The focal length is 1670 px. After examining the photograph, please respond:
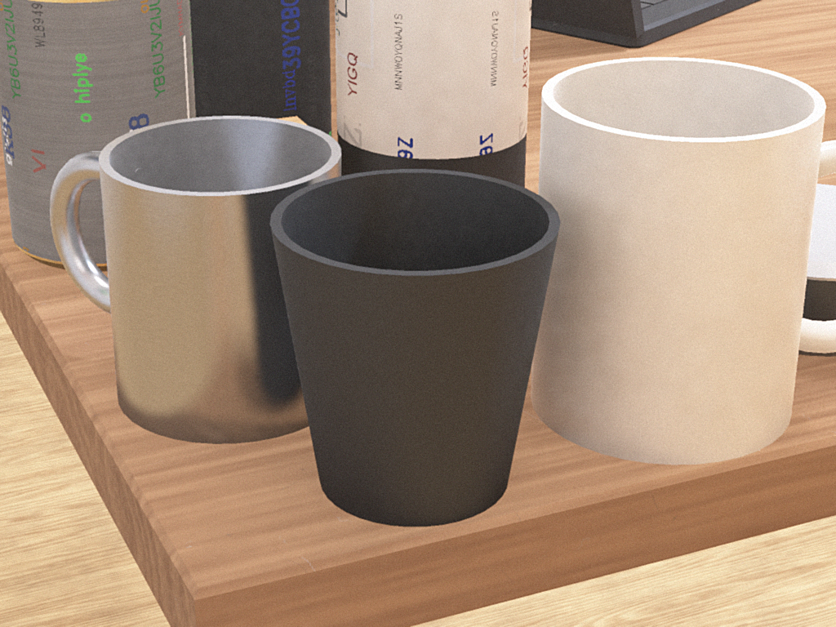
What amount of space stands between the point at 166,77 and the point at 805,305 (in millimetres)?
245

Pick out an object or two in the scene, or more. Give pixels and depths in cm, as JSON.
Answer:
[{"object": "cup", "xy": [414, 339], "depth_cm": 43.8}]

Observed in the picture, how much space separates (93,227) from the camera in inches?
24.60

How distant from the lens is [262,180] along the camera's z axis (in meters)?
0.554

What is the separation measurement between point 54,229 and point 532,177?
246 millimetres

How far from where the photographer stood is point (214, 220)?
19.08 inches

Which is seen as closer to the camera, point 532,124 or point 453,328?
point 453,328

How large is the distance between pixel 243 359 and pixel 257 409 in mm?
18

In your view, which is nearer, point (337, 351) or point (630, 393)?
point (337, 351)

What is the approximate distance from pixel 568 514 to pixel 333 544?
0.071 m

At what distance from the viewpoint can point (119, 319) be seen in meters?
0.517

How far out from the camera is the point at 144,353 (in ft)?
1.676

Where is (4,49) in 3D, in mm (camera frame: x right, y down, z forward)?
(-151, -96, 609)

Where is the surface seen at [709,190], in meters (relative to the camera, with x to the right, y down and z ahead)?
(0.082, -0.034, 0.468)

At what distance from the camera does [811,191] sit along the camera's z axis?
49.1 centimetres

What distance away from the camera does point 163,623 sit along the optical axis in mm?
2027

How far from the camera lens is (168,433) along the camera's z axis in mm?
518

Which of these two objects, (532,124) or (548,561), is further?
(532,124)
